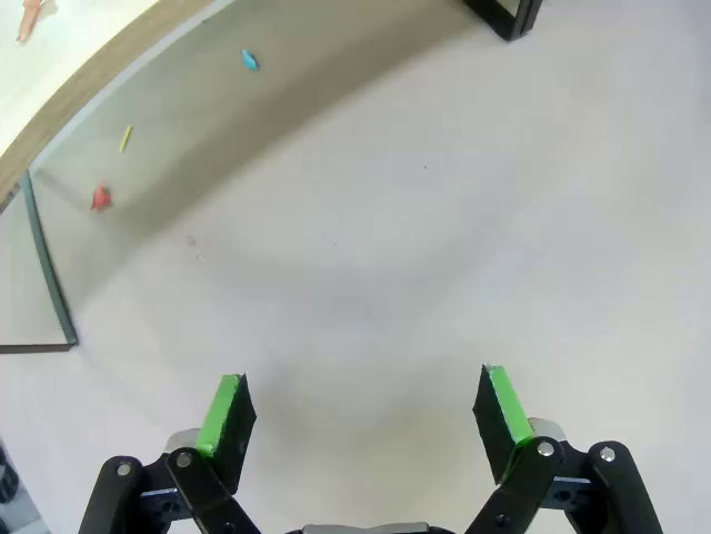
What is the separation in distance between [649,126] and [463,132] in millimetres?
145

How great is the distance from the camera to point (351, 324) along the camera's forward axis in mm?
238

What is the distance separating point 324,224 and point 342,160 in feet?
0.138

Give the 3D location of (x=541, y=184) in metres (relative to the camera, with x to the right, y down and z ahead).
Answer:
(0.116, -0.055, 0.229)

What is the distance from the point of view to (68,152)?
28.3 centimetres

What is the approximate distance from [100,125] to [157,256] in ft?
0.460

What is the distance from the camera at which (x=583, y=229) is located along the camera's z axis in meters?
0.223

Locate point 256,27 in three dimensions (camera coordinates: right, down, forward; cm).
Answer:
(-7.7, -19.0, 26.6)

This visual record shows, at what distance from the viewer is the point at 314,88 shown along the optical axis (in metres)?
0.254

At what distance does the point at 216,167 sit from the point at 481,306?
19.5 cm

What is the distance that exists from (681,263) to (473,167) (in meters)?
0.163

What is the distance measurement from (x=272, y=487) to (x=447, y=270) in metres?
0.178

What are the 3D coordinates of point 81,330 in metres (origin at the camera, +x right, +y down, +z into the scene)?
(-0.216, 0.046, 0.264)

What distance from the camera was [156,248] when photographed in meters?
0.260

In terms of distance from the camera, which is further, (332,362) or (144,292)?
(144,292)

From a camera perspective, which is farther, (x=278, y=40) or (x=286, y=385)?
(x=278, y=40)

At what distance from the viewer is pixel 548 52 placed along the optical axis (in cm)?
23.4

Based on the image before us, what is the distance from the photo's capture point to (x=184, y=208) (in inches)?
10.19

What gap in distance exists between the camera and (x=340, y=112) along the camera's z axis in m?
0.250

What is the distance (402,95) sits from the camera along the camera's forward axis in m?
0.245
